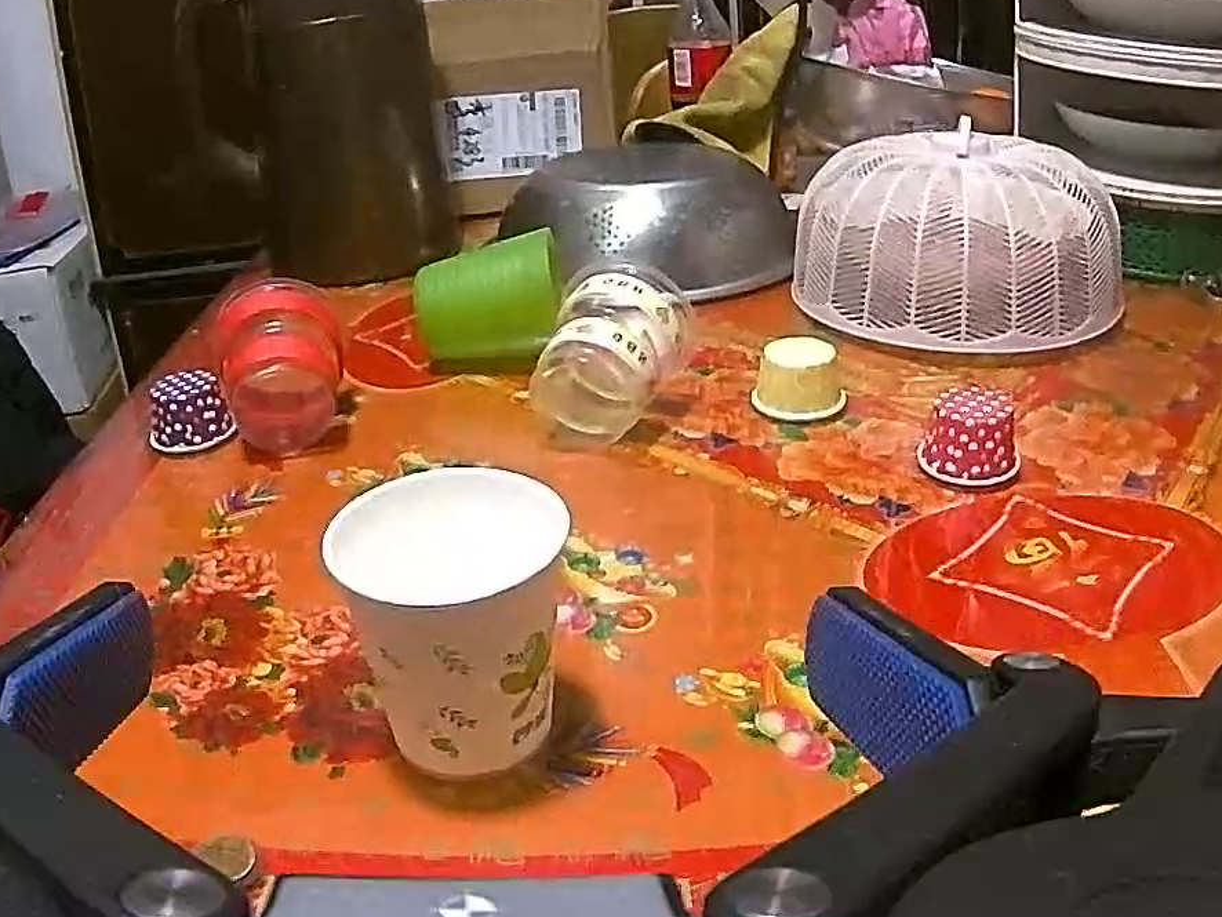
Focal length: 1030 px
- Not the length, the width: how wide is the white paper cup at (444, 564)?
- 2.3 inches wide.
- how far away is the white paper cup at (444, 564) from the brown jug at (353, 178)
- Roughly 20.5 inches.
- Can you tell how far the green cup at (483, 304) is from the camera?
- It's about 22.5 inches away.
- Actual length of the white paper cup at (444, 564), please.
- close to 3.7 inches
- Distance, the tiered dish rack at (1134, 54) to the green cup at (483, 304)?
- Around 18.8 inches.
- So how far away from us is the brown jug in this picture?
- Around 29.9 inches.
